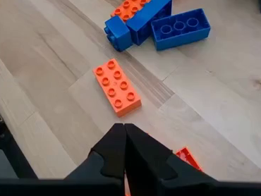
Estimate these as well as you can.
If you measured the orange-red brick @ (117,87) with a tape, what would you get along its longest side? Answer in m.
0.065 metres
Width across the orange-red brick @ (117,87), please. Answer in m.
0.031 metres
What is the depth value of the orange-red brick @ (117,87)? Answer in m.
0.265 metres
